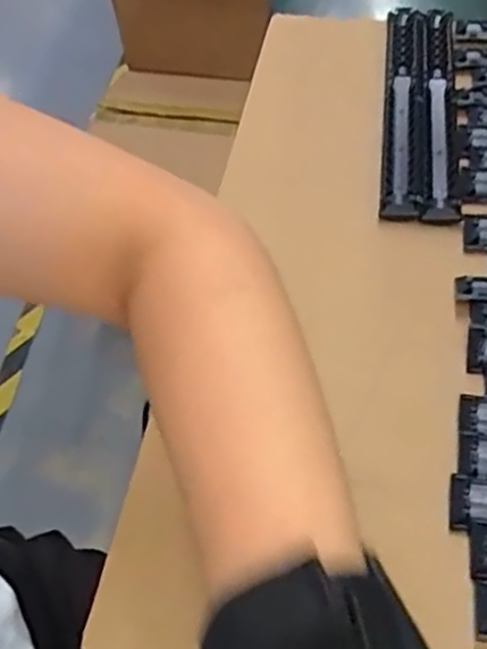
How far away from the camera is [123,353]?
4.063ft

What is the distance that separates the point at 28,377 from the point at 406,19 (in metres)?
0.907

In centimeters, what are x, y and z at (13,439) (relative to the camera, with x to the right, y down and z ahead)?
(-38.5, 19.2, 124.4)

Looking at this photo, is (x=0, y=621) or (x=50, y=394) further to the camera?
(x=50, y=394)

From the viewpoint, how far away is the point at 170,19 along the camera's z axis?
4.225 ft

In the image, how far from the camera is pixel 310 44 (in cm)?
60.3

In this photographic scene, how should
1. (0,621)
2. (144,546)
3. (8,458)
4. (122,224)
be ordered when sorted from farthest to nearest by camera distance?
(8,458)
(0,621)
(144,546)
(122,224)

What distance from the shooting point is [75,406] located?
4.106ft

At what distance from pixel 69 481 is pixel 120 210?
1.048m

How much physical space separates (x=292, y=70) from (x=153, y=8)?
0.771 metres

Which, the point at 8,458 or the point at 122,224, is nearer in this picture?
the point at 122,224

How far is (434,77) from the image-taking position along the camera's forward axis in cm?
53.0

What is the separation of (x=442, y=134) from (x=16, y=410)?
3.159ft

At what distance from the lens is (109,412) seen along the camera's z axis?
4.089 feet

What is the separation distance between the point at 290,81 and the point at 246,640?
533 millimetres

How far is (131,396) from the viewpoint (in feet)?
4.061

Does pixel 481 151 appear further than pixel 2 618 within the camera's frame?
Yes

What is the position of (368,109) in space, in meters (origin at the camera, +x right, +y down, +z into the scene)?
(0.105, -0.181, 0.603)

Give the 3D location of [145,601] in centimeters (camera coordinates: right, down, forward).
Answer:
(-4.3, 12.3, 32.8)

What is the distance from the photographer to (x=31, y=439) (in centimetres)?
124.7

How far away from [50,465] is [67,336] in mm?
218

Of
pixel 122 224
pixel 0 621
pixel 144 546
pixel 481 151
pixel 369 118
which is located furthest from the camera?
pixel 369 118

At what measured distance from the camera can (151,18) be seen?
1.294 metres
